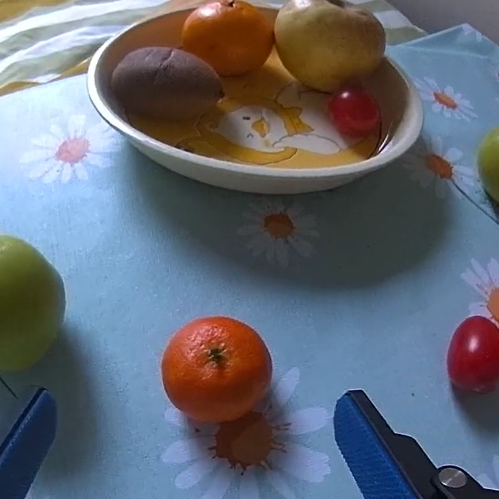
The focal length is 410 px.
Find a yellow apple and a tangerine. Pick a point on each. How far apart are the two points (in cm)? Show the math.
Yellow apple: at (330, 43), depth ≈ 19.4 cm
Tangerine: at (216, 367), depth ≈ 12.9 cm
Gap across the image ≈ 17.7 cm
Depth gap = 19.4 - 12.9 = 6.5 cm
Total distance = √(gap across the image² + depth gap²) = √(17.7² + 6.5²) = 18.9 cm
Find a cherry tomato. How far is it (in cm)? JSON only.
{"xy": [478, 354], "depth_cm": 13.4}
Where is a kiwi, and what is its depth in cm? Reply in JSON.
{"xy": [153, 82], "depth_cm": 19.6}
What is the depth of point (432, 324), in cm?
16.6
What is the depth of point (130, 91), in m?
0.202
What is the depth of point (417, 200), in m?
0.205
